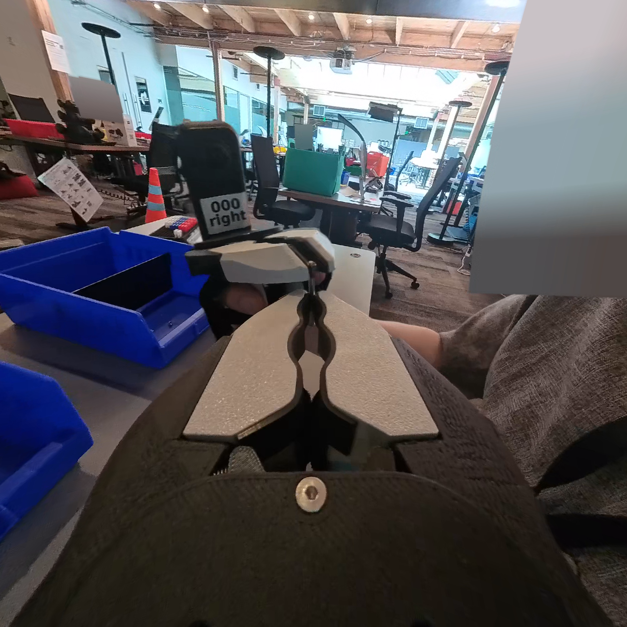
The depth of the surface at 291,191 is 1.97 m.
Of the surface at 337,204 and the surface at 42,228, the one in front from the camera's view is the surface at 337,204.
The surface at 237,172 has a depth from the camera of 0.21 m.
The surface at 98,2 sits 4.96 m from the camera.
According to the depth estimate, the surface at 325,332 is 0.10 m from the camera.
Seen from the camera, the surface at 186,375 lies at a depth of 0.08 m.
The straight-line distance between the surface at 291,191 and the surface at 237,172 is 1.94 m.
